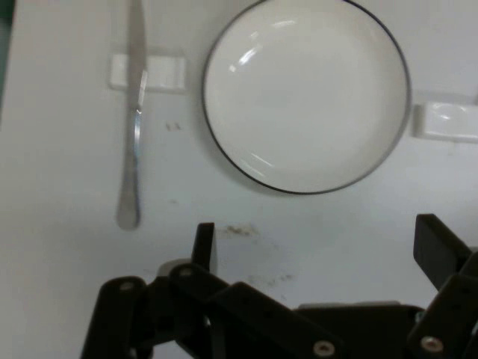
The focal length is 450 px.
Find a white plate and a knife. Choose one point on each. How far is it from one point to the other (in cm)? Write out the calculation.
White plate: pixel (306, 91), depth: about 42.6 cm
Knife: pixel (128, 215), depth: about 43.7 cm
Offset across the image: about 20.6 cm
Depth offset = 43.7 - 42.6 = 1.1 cm
Total distance = sqrt(offset across the image^2 + depth offset^2) = sqrt(20.6^2 + 1.1^2) = 20.6 cm
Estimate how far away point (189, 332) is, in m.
0.132
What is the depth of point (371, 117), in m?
0.417
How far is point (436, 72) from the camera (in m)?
0.428
